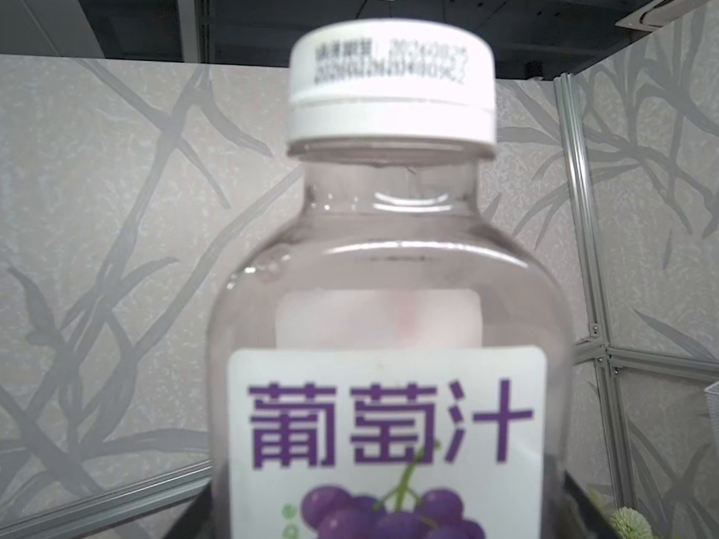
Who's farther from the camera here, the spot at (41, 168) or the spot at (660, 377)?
Probably the spot at (660, 377).
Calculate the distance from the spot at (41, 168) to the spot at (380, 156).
I'd say 64.3 centimeters.
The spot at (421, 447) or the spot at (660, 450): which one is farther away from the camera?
the spot at (660, 450)
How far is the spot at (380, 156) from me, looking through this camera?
Close to 6.6 centimeters.
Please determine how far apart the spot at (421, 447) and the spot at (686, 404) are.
Best guess: 92.2 centimeters.
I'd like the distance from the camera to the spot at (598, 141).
That's 80.4 centimeters.
